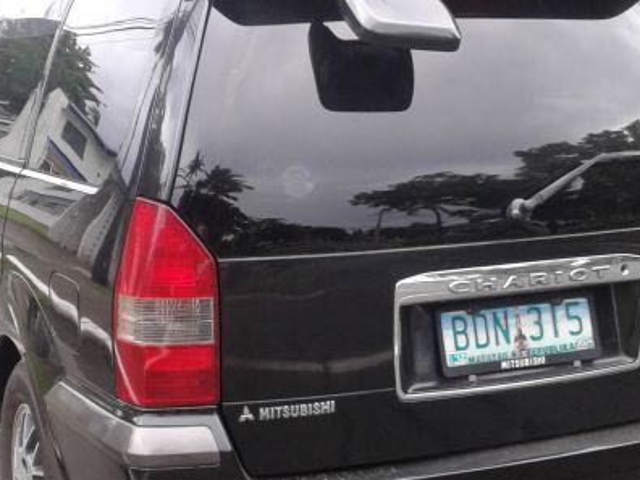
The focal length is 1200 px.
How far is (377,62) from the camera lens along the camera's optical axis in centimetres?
282

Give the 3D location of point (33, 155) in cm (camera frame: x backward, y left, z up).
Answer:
(-348, 83, 24)

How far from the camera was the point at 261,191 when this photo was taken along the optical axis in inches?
105

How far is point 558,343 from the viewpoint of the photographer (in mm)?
2954

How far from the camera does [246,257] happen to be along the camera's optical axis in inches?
104

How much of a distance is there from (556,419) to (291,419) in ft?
2.29

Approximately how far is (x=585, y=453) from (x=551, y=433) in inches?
3.6

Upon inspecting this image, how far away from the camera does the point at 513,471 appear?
2.87 m

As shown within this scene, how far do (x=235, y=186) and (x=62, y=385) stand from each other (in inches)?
29.1

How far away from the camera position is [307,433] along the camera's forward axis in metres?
2.70

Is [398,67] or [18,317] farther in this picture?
[18,317]

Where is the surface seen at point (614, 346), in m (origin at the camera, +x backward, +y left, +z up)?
(-3.04, -0.74, -0.27)

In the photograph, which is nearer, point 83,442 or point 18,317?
point 83,442

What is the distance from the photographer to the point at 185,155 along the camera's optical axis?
8.74 ft

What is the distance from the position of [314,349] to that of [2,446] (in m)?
1.36

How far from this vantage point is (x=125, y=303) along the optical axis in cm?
268

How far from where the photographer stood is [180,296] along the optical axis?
2640mm

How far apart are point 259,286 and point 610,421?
1008 millimetres

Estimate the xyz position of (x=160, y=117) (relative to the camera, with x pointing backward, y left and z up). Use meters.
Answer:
(-2.72, 0.36, 0.28)

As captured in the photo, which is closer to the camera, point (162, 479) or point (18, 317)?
point (162, 479)

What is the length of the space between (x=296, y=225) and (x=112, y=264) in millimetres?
435
